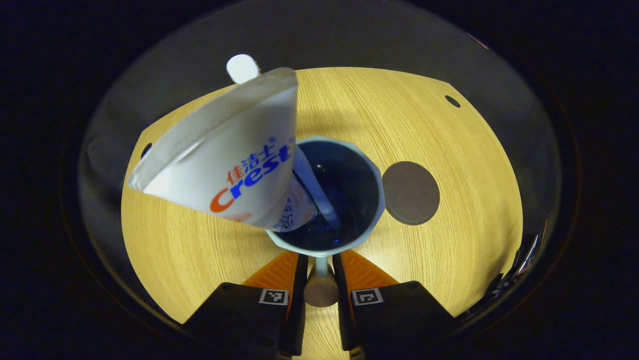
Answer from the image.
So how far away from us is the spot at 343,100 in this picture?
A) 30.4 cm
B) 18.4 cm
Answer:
A
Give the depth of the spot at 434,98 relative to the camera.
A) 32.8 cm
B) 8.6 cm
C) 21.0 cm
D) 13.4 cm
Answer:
A
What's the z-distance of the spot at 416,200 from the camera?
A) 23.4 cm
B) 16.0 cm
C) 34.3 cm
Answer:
A
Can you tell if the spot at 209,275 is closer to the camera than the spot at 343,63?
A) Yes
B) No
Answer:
A
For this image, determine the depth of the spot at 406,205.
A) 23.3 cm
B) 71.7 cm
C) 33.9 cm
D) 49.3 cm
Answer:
A
